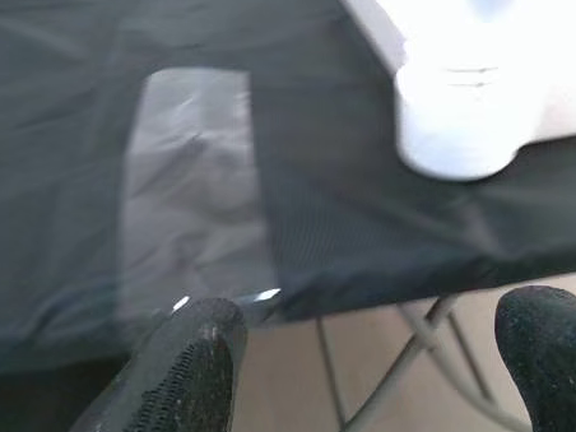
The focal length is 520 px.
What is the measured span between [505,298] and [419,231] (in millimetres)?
113

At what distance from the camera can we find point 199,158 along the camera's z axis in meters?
0.273

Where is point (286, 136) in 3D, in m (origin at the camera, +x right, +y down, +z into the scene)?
(-0.001, -0.042, 0.277)

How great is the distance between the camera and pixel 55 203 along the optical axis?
260mm

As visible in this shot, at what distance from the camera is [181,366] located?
0.074 meters

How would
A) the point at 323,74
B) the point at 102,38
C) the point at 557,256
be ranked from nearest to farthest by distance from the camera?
the point at 557,256 < the point at 323,74 < the point at 102,38

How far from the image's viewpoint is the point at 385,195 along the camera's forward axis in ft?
0.753

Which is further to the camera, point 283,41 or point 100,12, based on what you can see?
point 100,12

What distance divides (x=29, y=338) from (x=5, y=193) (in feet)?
0.319

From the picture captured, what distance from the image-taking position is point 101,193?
26.2 cm

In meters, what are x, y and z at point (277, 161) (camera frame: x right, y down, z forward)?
(-0.005, -0.027, 0.263)

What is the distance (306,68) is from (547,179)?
0.175 meters

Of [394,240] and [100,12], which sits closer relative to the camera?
[394,240]

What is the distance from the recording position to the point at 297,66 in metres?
0.340

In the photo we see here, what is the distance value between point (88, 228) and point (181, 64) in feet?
0.538

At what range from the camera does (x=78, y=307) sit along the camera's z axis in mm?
212

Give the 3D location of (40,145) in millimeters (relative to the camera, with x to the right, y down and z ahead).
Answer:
(-138, -39, 303)

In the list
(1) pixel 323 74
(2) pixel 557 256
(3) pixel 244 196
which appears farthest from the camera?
(1) pixel 323 74

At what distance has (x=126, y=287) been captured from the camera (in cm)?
21.4

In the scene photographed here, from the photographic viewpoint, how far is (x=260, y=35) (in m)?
0.390

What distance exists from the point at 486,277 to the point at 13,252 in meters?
0.203

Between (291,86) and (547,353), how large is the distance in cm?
26.6

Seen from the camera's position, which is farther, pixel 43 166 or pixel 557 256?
pixel 43 166
